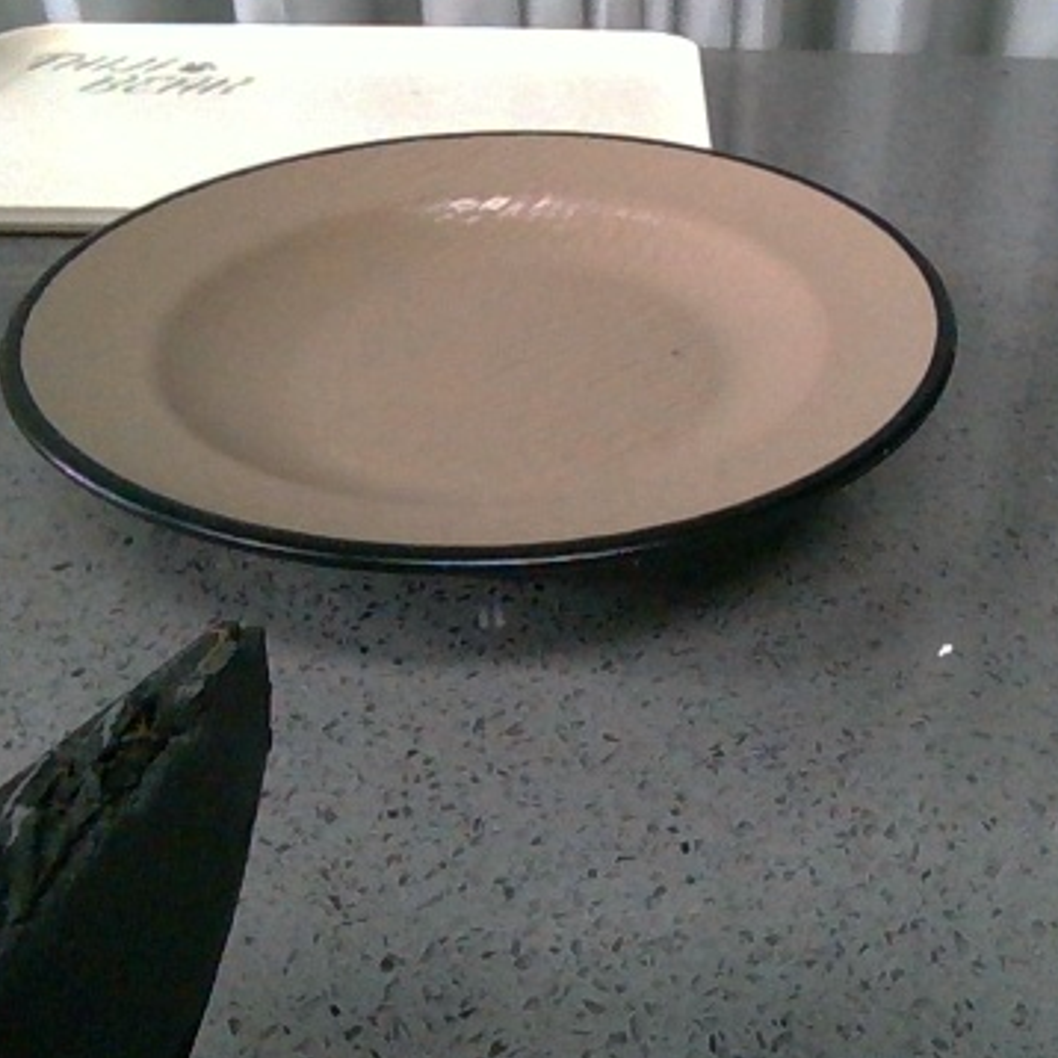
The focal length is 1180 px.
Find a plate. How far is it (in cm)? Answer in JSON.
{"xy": [474, 338], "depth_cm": 33.2}
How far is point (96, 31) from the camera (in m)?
0.682
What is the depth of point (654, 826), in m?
0.209
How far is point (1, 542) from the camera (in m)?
0.279
